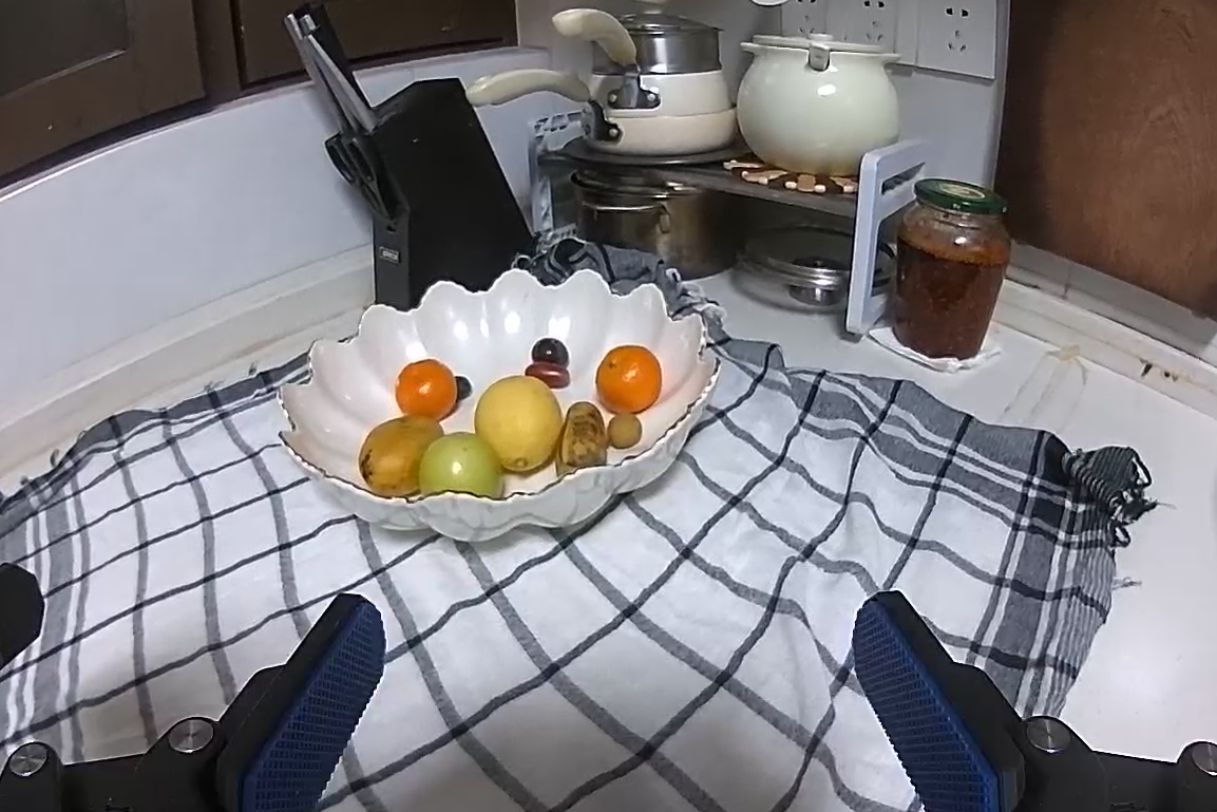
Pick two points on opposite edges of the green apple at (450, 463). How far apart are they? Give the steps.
True span ~ 4.6 cm
Endpoints: (421, 462), (501, 466)
Span in the image = sqrt((501 - 421)**2 + (466 - 462)**2) = 80 px
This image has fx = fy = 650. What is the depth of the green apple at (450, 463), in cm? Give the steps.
Distance = focal length * true span / span in the image = 650 * 4.6 / 80 = 37.4 cm
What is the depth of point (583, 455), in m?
0.377
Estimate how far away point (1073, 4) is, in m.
0.376
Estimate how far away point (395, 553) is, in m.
0.360
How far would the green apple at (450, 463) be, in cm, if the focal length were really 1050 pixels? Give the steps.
Distance = focal length * true span / span in the image = 1050 * 4.6 / 80 = 60.4 cm
